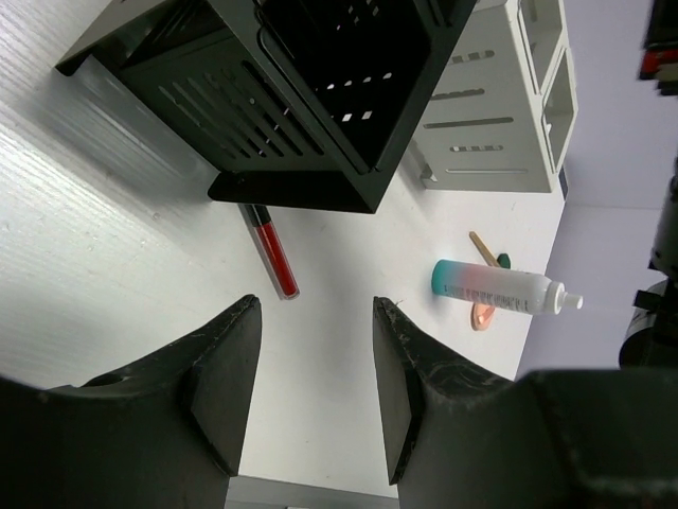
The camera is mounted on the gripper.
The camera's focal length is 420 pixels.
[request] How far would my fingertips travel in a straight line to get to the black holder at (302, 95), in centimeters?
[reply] About 7.2 centimeters
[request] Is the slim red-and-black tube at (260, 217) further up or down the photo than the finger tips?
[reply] Up
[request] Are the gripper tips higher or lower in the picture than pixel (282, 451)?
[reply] Higher
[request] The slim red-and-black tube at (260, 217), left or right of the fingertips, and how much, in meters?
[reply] Left: 0.045 meters
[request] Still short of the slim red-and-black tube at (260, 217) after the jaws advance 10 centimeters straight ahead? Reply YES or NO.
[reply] YES
